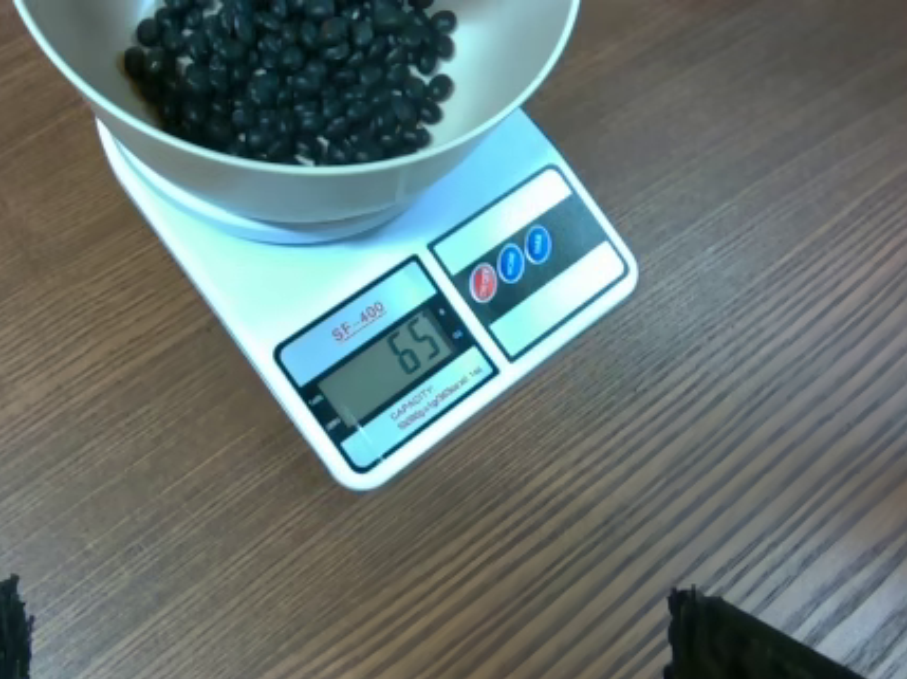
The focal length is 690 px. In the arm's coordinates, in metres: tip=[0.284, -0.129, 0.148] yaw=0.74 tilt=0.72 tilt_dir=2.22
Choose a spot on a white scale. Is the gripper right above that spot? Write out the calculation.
White scale: pixel (396, 320)
Going straight down, the gripper lands at: (322, 588)
Gap right in the picture ≈ 0.024 m
Gap up in the picture ≈ 0.097 m
Picture right, in the arm's axes = (cos(yaw), sin(yaw)) = (cos(0.74), sin(0.74)) = (0.738, 0.674)
Picture up, in the arm's axes = (-sin(yaw), cos(yaw)) = (-0.674, 0.738)
Move = gap right * picture right + gap up * picture up = 0.024 * (0.738, 0.674) + 0.097 * (-0.674, 0.738) = (-0.048, 0.088) m
Target = tip + move = (0.284, -0.129) + (-0.048, 0.088) = (0.236, -0.041) m
Length of the move = sqrt((-0.048)^2 + 0.088^2) = 0.100 m
Lined up (within 0.02 m)? 0.100 >= 0.02, so no
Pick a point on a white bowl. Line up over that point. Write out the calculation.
White bowl: pixel (514, 32)
Going straight down, the gripper lands at: (322, 588)
Gap right in the picture ≈ 0.057 m
Gap up in the picture ≈ 0.181 m
Picture right, in the arm's axes = (cos(yaw), sin(yaw)) = (cos(0.74), sin(0.74)) = (0.738, 0.674)
Picture up, in the arm's axes = (-sin(yaw), cos(yaw)) = (-0.674, 0.738)
Move = gap right * picture right + gap up * picture up = 0.057 * (0.738, 0.674) + 0.181 * (-0.674, 0.738) = (-0.080, 0.172) m
Target = tip + move = (0.284, -0.129) + (-0.080, 0.172) = (0.204, 0.043) m
Length of the move = sqrt((-0.080)^2 + 0.172^2) = 0.190 m
Lined up to begin with (within 0.02 m)? 0.190 >= 0.02, so no
